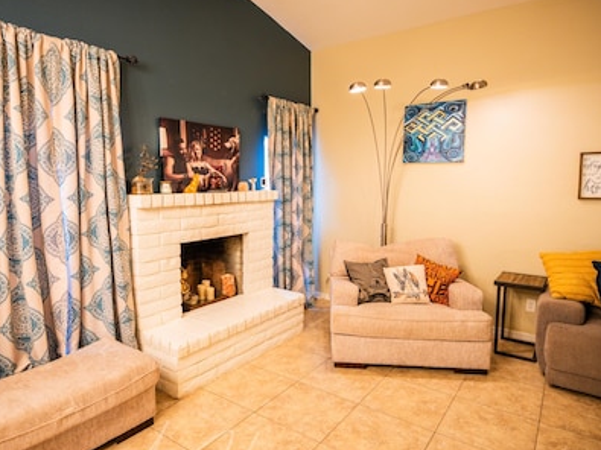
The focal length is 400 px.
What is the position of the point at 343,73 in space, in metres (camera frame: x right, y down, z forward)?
(0.43, -1.61, 4.29)

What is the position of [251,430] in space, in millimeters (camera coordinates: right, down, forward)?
(-283, 1159, 2270)

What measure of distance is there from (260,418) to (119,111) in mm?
2151

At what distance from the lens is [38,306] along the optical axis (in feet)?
7.28

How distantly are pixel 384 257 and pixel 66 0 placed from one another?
2.97 metres

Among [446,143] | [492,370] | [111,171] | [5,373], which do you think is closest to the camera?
[5,373]

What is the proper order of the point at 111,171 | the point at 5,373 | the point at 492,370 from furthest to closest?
1. the point at 492,370
2. the point at 111,171
3. the point at 5,373

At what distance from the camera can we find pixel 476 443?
7.38 ft

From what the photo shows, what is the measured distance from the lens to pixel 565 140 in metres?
3.32

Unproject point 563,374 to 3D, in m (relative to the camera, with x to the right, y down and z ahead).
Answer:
(1.71, 0.98, 2.78)

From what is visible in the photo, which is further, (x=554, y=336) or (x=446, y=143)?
(x=446, y=143)

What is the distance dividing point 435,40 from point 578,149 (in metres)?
1.51

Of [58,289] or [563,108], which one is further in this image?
[563,108]

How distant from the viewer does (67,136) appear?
2.31 metres

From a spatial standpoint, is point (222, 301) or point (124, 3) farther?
point (222, 301)

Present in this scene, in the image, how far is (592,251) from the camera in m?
3.12

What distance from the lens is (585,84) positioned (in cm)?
321

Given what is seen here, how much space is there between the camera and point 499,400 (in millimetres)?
2670

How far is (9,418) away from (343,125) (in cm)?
369

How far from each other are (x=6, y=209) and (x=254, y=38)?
8.40 ft

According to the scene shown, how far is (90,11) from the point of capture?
2.47 m

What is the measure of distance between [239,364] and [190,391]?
1.50 feet

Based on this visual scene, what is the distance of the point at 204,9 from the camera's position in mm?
3175
